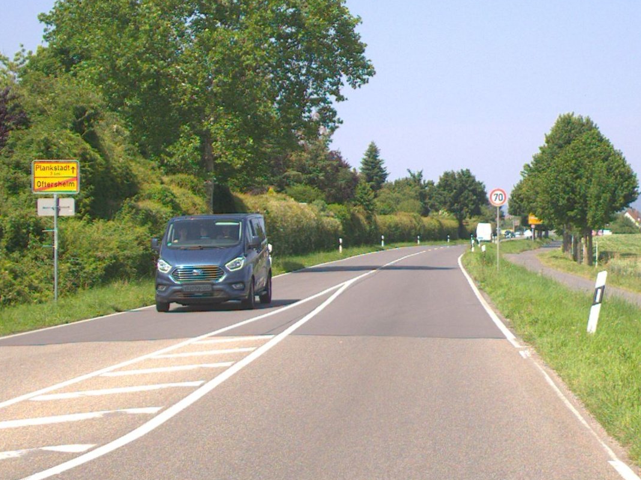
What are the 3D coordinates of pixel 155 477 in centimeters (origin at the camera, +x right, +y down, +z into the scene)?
(-101, 145, 1266)

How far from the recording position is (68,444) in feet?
48.0

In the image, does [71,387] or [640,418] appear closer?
[640,418]

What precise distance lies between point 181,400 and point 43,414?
59.3 inches

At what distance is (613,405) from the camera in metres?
17.6

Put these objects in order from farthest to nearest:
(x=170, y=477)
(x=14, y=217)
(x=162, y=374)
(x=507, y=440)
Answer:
(x=14, y=217), (x=162, y=374), (x=507, y=440), (x=170, y=477)

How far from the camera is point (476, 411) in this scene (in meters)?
17.3

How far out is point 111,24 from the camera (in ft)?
255

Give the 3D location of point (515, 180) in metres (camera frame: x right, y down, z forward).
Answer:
(6.60, -1.99, 69.34)

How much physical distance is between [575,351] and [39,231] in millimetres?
28590

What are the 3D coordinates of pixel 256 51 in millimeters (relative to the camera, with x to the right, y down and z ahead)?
(-2371, -6891, 76045)

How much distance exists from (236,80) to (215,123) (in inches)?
113

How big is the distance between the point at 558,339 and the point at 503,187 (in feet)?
139

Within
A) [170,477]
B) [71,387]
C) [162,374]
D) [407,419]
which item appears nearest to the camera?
[170,477]

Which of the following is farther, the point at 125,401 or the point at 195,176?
the point at 195,176

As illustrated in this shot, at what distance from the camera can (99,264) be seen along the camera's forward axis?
5095 centimetres

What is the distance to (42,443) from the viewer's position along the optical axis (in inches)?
584

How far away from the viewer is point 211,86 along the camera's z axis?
77.4 m

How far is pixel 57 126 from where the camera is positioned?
5629 centimetres

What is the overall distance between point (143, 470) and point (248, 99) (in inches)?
2594

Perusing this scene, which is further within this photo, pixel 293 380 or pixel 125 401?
pixel 293 380

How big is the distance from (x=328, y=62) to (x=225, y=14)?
4.95m

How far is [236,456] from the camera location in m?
13.7
